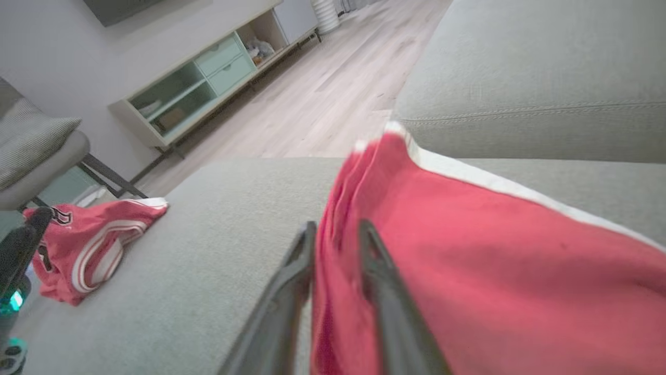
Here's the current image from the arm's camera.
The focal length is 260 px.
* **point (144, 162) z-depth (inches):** 76.9
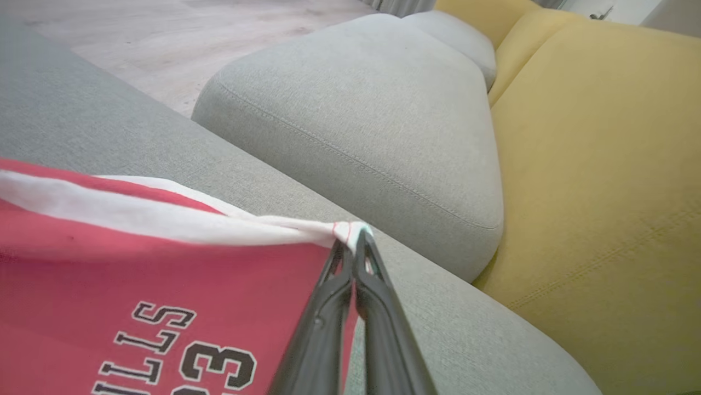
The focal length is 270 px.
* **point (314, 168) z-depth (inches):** 16.1
